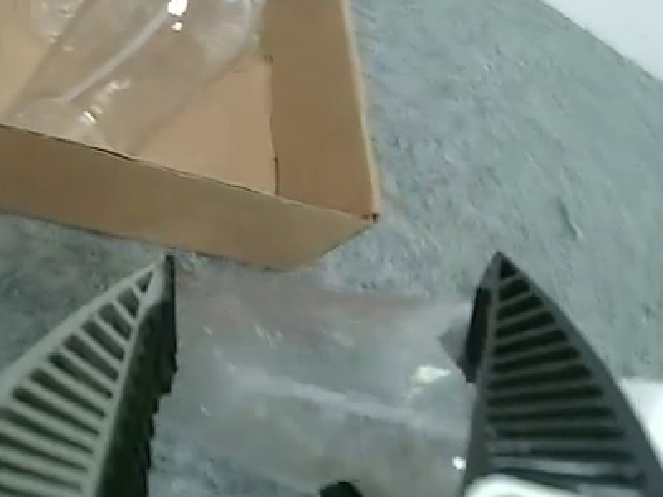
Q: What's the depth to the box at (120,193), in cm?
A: It's 25.5 centimetres away.
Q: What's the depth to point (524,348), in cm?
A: It's 10.5 centimetres away.
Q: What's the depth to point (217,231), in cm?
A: It's 29.2 centimetres away.
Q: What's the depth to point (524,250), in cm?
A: It's 47.3 centimetres away.
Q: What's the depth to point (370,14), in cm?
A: It's 48.2 centimetres away.
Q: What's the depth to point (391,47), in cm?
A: It's 47.9 centimetres away.
